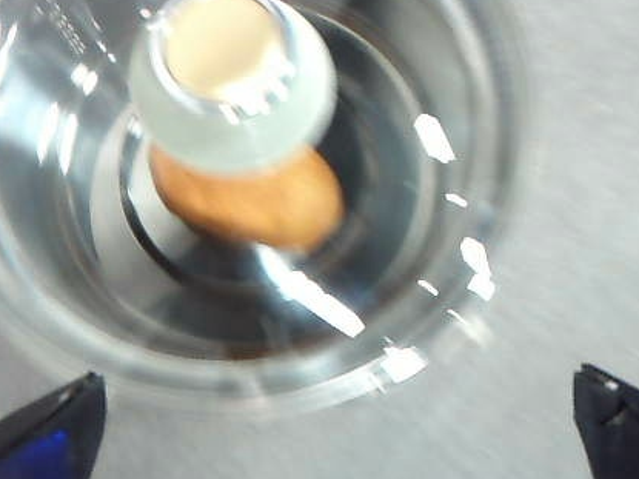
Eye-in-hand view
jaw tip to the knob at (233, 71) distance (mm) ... 130
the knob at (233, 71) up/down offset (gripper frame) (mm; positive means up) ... 47
